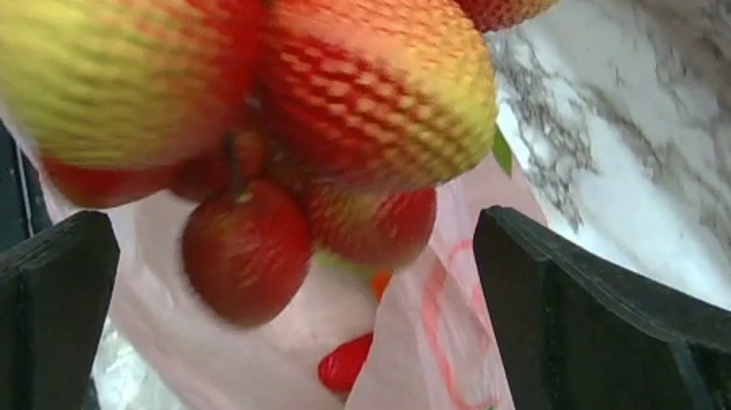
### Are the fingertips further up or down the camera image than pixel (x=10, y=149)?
down

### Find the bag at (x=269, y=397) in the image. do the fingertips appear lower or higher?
higher

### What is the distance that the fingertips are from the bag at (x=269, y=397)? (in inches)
13.2

